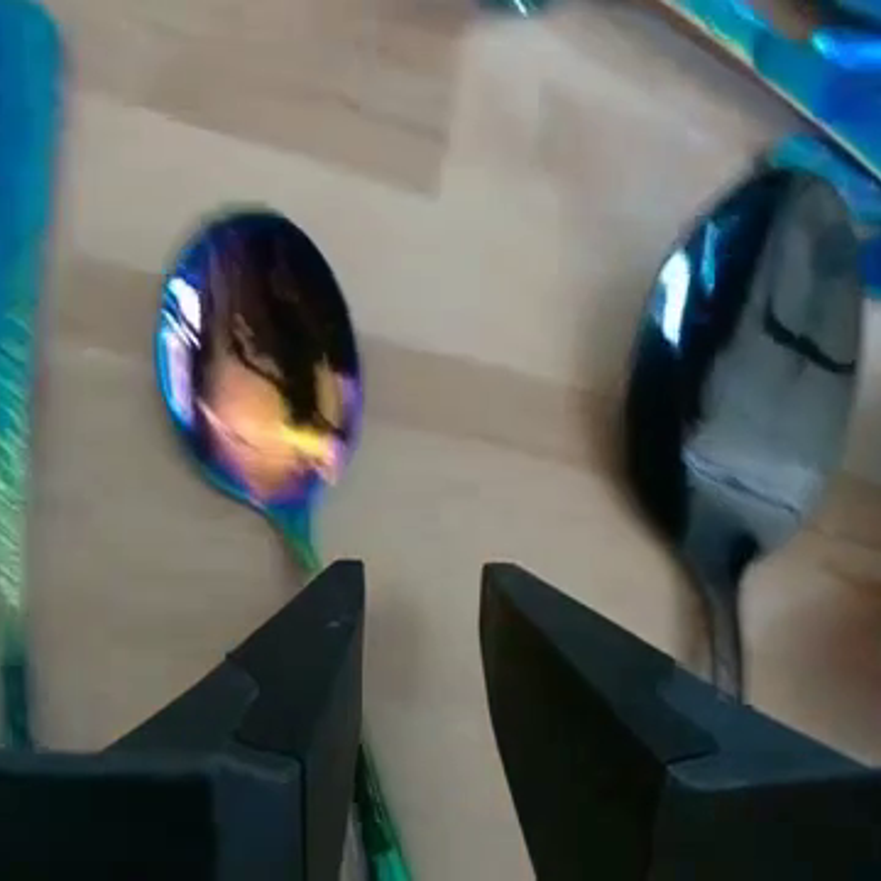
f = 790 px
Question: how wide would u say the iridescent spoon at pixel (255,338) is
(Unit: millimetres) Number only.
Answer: 30

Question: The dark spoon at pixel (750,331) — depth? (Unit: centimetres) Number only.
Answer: 13.2

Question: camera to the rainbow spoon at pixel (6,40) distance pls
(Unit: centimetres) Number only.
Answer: 12.8

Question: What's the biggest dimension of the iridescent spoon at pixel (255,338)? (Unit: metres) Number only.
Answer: 0.057

